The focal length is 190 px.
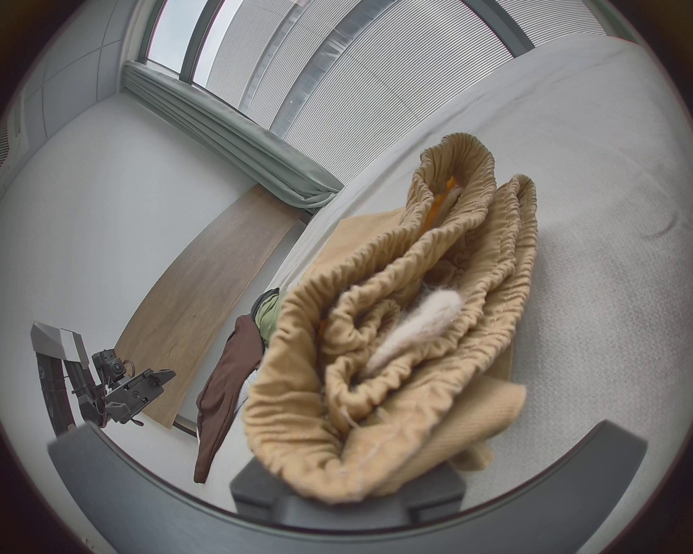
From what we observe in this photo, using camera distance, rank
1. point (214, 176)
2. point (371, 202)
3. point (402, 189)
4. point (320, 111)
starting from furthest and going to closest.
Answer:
1. point (214, 176)
2. point (320, 111)
3. point (371, 202)
4. point (402, 189)

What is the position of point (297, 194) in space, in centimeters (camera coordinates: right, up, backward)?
(-31.4, 53.8, -112.6)

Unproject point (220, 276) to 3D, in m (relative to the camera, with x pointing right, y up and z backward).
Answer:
(-0.637, 0.008, -0.841)

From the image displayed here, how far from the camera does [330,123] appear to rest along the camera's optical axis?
87.8cm

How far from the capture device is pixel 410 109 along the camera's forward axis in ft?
2.344

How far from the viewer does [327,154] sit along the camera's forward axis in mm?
1032

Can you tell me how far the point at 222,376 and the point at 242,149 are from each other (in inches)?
49.78

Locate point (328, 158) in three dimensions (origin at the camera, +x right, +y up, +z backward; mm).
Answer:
(-108, 750, -1051)

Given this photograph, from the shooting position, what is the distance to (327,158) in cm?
105.2

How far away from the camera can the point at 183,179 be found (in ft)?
2.805

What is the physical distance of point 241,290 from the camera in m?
0.884

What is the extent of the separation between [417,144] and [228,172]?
124.9 centimetres

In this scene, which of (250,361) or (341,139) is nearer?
(250,361)

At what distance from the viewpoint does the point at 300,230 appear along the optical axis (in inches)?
48.39

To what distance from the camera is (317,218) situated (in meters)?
1.039

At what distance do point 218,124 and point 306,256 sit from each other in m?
1.215

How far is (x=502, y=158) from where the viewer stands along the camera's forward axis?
0.430 ft

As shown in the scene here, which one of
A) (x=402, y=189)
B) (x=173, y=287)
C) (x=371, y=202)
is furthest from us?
(x=173, y=287)

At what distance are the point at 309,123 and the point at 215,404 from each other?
4.384ft

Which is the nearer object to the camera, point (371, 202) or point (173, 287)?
point (371, 202)

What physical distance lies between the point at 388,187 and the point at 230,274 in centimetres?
87.8

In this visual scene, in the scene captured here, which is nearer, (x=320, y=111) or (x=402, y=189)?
(x=402, y=189)

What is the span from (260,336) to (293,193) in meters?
1.003
